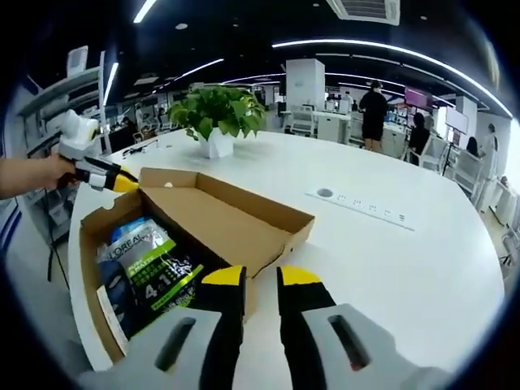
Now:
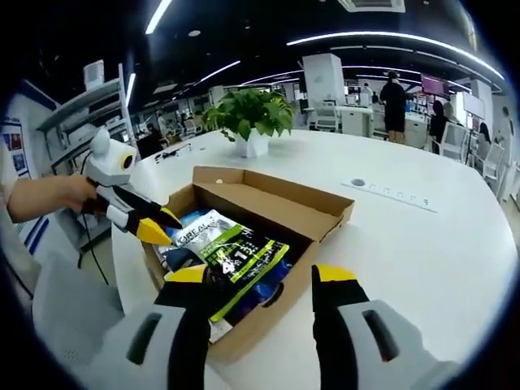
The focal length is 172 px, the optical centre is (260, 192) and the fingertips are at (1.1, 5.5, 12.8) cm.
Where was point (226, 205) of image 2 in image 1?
[163, 216]
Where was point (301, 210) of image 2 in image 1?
[254, 224]
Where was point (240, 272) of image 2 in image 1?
[162, 299]
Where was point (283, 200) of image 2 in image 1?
[235, 210]
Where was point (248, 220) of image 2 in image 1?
[183, 236]
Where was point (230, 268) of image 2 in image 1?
[152, 293]
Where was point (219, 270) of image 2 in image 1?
[142, 293]
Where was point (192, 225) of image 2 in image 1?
[129, 235]
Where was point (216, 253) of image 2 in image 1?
[142, 273]
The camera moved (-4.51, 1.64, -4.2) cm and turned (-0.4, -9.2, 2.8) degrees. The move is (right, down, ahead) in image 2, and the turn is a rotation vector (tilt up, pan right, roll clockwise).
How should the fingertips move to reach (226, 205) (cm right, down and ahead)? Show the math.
Match in image 1: (163, 216)
Lens distortion: too large to triangulate
Estimated depth ≈ 28.1 cm
Right of the camera ≈ -5.7 cm
Down from the camera ≈ 2.3 cm
From the fingertips = (right, down, depth) − fingertips = (-5.7, 2.3, 28.1) − (1.1, 5.5, 12.8) = (-6.8, -3.2, 15.3) cm
Is that point where the fingertips would close? no
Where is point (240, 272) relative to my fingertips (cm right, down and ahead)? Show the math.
Match in image 1: (162, 299)
Lens distortion: too large to triangulate
Estimated depth ≈ 17.1 cm
Right of the camera ≈ -2.1 cm
Down from the camera ≈ 8.7 cm
From the fingertips = (right, down, depth) − fingertips = (-2.1, 8.7, 17.1) − (1.1, 5.5, 12.8) = (-3.2, 3.2, 4.3) cm
Is that point where the fingertips would close? no
